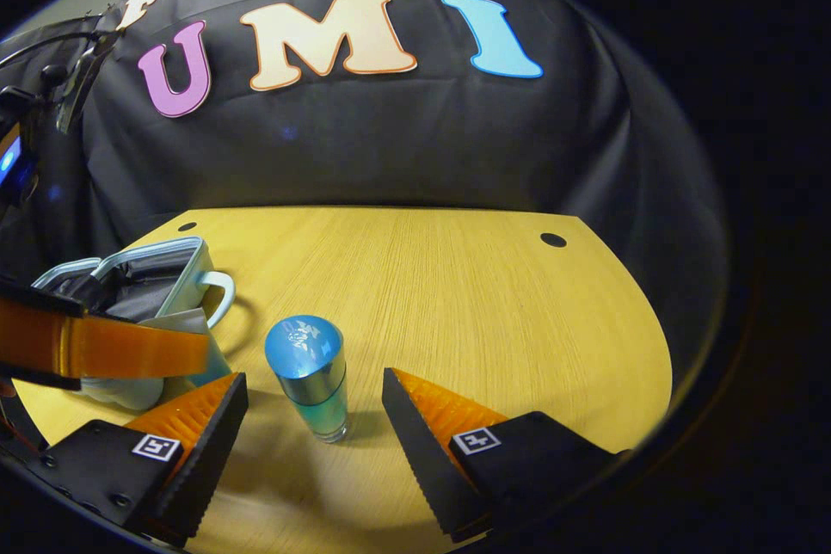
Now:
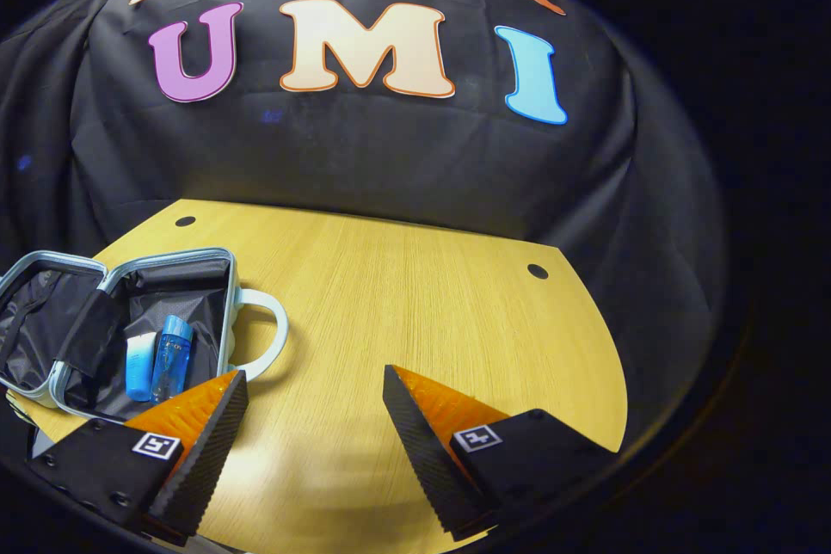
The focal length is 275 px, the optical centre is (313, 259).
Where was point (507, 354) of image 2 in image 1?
[512, 333]
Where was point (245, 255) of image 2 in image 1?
[235, 252]
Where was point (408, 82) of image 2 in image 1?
[368, 62]
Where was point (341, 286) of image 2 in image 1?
[317, 267]
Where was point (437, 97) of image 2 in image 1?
[400, 71]
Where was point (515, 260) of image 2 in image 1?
[525, 230]
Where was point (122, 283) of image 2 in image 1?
[113, 272]
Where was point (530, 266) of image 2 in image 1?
[543, 235]
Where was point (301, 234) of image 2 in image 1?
[289, 226]
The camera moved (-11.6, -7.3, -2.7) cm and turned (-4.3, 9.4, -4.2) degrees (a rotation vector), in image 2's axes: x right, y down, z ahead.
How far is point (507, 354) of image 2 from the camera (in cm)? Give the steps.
Match in image 1: (512, 333)
Lens distortion: too large to triangulate
Estimated depth ≈ 32.1 cm
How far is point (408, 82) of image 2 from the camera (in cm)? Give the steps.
Match in image 1: (368, 62)
Lens distortion: too large to triangulate
Estimated depth ≈ 44.0 cm
